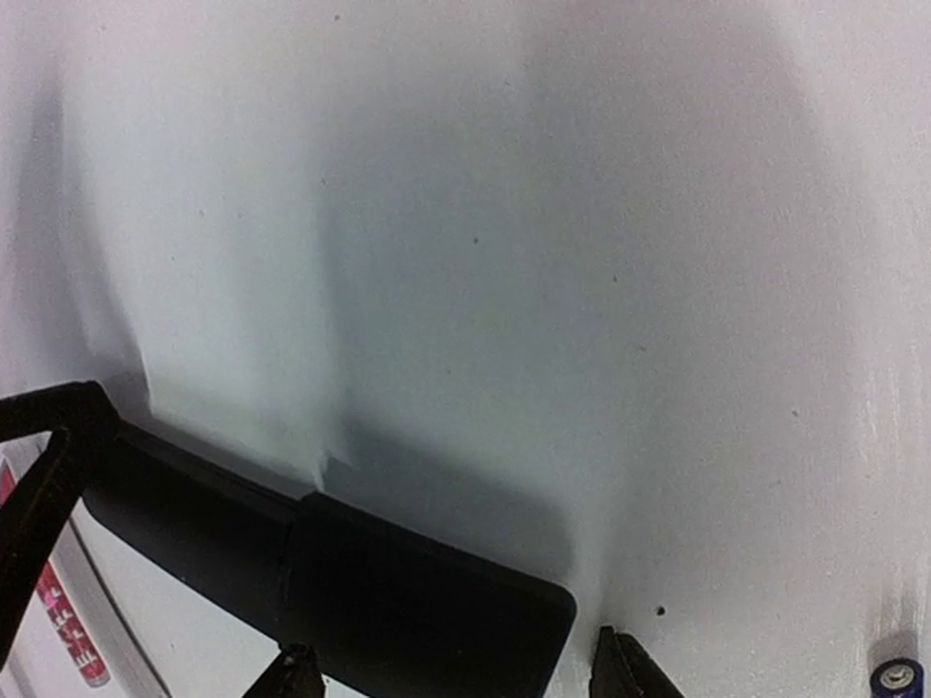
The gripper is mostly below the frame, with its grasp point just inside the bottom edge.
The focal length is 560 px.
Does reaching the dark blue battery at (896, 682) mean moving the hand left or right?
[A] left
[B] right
[B] right
